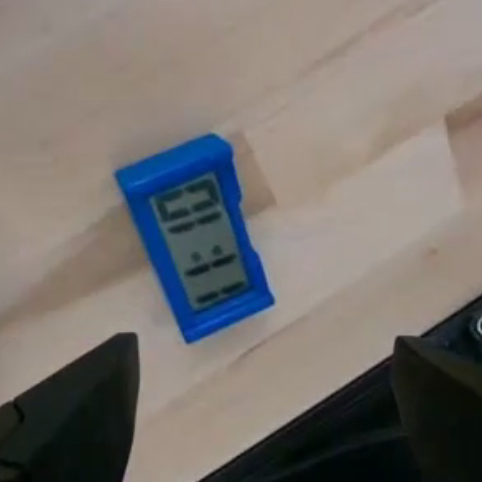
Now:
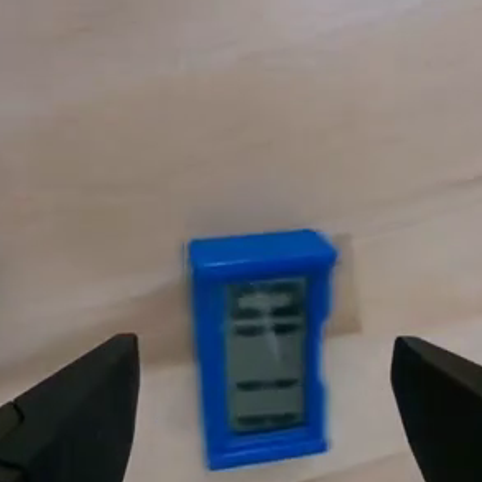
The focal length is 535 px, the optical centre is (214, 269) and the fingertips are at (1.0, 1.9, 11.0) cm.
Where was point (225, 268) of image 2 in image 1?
[147, 185]
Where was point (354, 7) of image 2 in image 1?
out of view
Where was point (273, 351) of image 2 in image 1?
[207, 238]
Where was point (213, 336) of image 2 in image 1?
[156, 240]
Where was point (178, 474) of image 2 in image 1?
[168, 358]
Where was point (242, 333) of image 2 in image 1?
[176, 230]
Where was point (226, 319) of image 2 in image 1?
[161, 224]
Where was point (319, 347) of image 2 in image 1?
[243, 225]
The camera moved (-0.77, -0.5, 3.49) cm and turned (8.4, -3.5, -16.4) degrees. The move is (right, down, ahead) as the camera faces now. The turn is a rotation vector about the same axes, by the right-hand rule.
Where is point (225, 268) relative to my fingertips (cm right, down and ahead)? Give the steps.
Match in image 1: (147, 185)
Lens distortion: small
With the camera's turn undone = (147, 185) rotated by (-8.4, 3.5, 16.4) degrees = (195, 253)
Shift in x = 195 - 225 = -30 px
Pixels from centre = 195 - 214 = -19 px
Depth = (focal length * move right - pixels from centre * move ahead) / shift = (535 * (-0.77) - (-19) * 3.49) / (-30) = (-411.95 - (-66.31)) / (-30) = -345.64 / (-30) = 11.5 cm
Right of the camera = (x - centre x) * depth / focal length = (225 - 214) * 11.5 / 535 = 0.2 cm
Down from the camera = (y - centre y) * depth / focal length = (268 - 269) * 11.5 / 535 = 0.0 cm
Offset = (right, down, depth) - fingertips = (0.2, 0.0, 11.5) - (1.0, 1.9, 11.0) = (-0.8, -1.9, 0.5) cm
Is that point where the fingertips would close? maybe
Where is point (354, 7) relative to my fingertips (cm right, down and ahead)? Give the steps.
Match in image 1: out of view, so can't triangulate
Depth: about 12.0 cm
Right of the camera = (x - centre x) * depth / focal length = (354 - 214) * 12.0 / 535 = 3.1 cm
Down from the camera = (y - centre y) * depth / focal length = (7 - 269) * 12.0 / 535 = -5.9 cm
Offset = (right, down, depth) - fingertips = (3.1, -5.9, 12.0) - (1.0, 1.9, 11.0) = (2.1, -7.8, 1.0) cm
Is that point where the fingertips would close? no
